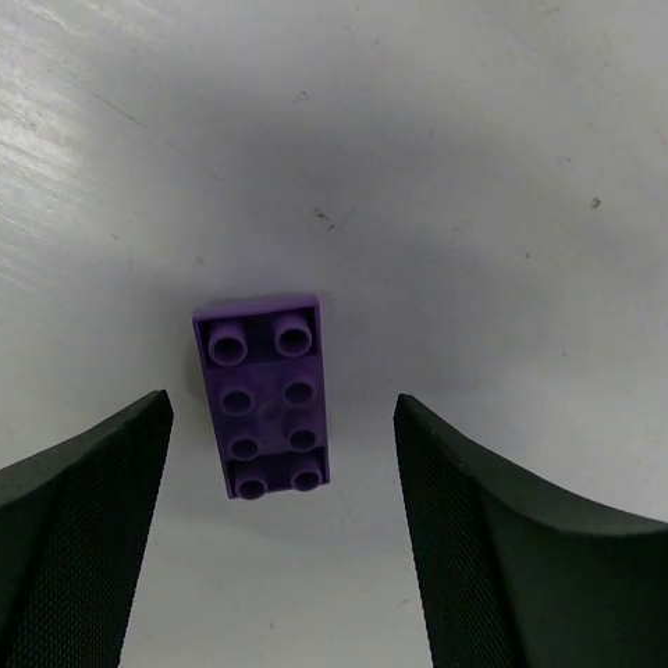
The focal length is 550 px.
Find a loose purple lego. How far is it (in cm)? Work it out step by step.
Location: (270, 397)
Edge pixels: (209, 407), (324, 388)
Apparent size = √((324 - 209)² + (407 - 388)²) = 117 px
Physical size ≈ 3.2 cm
Depth = focal length × physical size / apparent size = 550 × 3.2 / 117 = 15.0 cm
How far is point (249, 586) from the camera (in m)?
0.22
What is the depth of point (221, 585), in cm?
21.3
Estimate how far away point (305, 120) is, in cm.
12.9
